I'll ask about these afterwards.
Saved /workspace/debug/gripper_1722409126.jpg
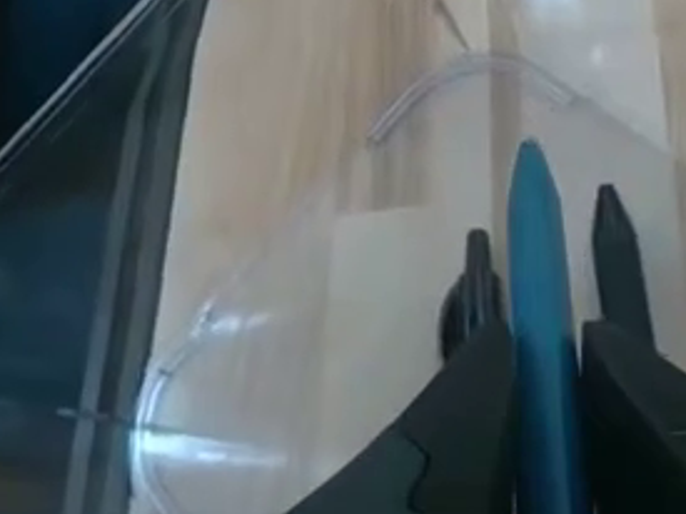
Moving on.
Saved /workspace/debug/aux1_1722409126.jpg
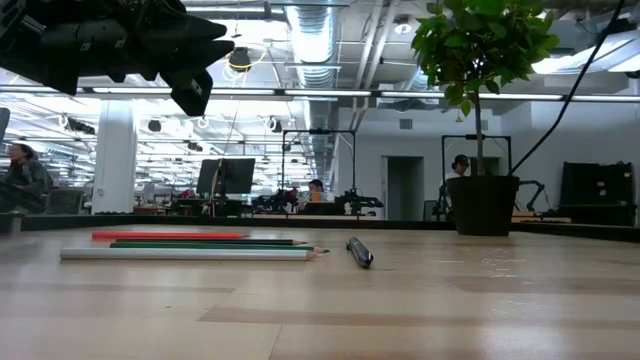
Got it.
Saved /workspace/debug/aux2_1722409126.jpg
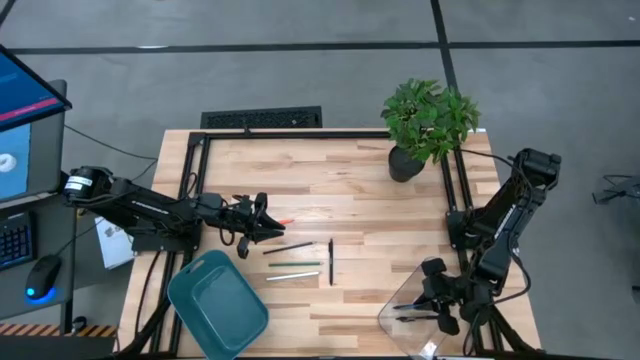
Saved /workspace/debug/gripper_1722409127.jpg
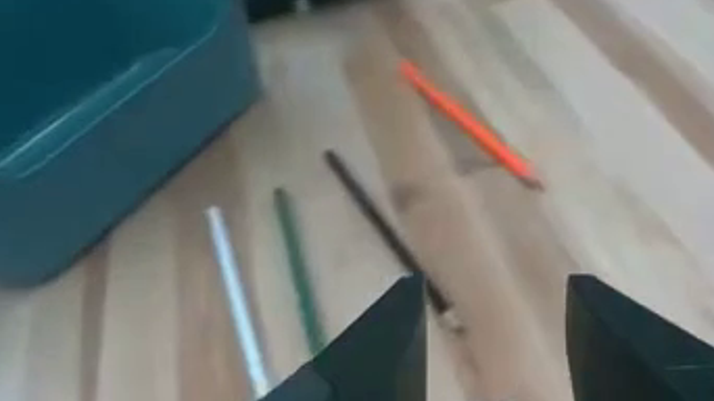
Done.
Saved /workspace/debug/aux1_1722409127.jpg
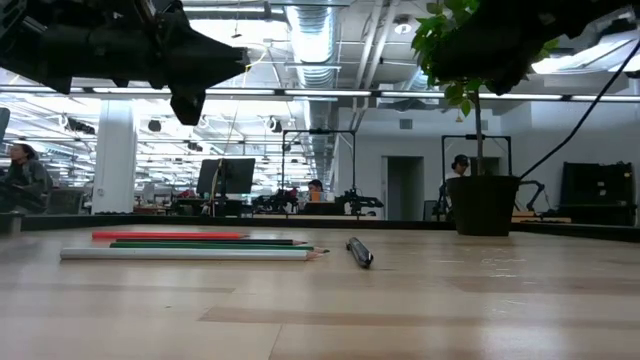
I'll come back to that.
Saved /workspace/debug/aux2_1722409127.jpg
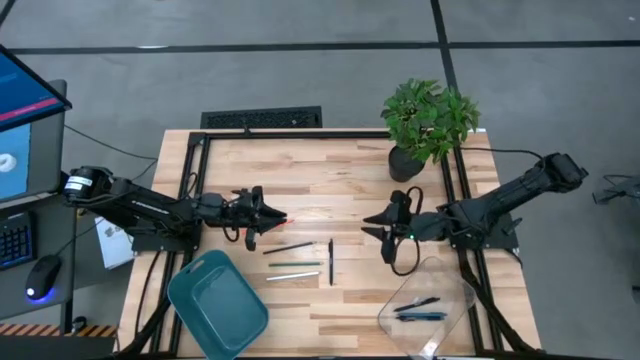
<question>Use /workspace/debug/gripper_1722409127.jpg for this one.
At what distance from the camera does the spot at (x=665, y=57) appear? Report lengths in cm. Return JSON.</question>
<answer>{"answer_cm": 43.9}</answer>
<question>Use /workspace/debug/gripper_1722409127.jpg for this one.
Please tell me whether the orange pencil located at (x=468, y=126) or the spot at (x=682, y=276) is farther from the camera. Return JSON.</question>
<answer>{"answer": "orange pencil located at (x=468, y=126)"}</answer>
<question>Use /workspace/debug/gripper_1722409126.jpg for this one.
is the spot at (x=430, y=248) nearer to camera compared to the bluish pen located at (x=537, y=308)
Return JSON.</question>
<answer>{"answer": false}</answer>
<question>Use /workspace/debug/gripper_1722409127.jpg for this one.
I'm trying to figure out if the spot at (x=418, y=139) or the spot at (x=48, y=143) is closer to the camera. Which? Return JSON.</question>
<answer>{"answer": "spot at (x=418, y=139)"}</answer>
